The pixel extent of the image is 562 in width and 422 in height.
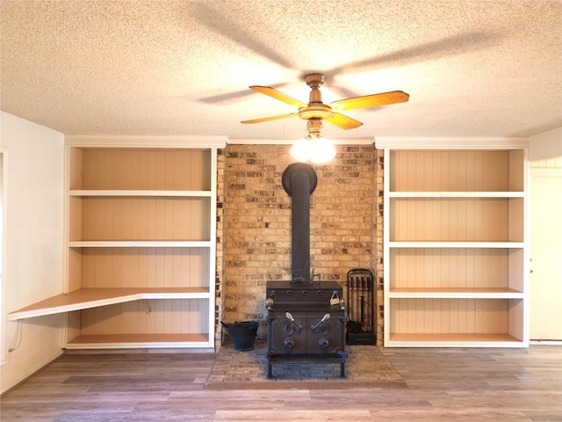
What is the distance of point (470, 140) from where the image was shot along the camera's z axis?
13.3 ft

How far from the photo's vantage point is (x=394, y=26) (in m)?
1.66

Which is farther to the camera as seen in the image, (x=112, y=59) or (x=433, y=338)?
(x=433, y=338)

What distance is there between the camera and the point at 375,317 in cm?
420

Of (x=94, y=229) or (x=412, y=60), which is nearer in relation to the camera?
(x=412, y=60)

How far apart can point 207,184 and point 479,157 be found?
3242mm

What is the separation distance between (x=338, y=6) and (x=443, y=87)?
4.12 feet

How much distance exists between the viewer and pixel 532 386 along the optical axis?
10.7 ft

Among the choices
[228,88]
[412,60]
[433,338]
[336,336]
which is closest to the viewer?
[412,60]

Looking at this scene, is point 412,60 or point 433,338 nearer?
point 412,60

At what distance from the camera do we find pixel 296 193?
4.15m

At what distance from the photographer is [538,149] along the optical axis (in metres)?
3.86

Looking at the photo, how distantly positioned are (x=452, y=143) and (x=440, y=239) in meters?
1.12

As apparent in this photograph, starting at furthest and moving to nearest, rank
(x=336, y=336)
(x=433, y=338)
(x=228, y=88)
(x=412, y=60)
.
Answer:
(x=433, y=338), (x=336, y=336), (x=228, y=88), (x=412, y=60)

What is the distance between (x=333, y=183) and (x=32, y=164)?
3.07 m

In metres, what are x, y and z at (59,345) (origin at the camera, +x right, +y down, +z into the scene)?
(-2.36, 1.44, 3.95)

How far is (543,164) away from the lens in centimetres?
429

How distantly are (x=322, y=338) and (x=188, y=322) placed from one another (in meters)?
1.76

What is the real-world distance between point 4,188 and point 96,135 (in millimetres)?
1154

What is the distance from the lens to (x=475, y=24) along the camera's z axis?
1.64 m

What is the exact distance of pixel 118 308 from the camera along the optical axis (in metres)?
4.30

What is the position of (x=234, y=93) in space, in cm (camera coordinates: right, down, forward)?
(-32, -82, 258)

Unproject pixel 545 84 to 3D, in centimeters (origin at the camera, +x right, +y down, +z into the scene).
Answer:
(170, -81, 238)
